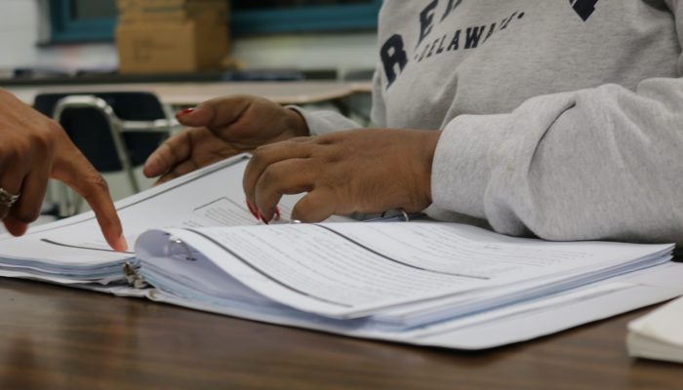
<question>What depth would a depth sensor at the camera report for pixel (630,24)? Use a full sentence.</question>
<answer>Along the camera's viewing axis, pixel (630,24) is 83.1 cm out.</answer>
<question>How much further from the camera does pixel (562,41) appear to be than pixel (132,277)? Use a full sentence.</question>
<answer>Taking pixel (132,277) as the reference, pixel (562,41) is farther away by 16.3 cm.</answer>
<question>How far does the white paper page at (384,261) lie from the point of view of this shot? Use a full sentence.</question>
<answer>The camera is separated from the white paper page at (384,261) by 66.8 cm.</answer>
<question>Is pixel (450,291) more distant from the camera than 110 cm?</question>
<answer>No.</answer>
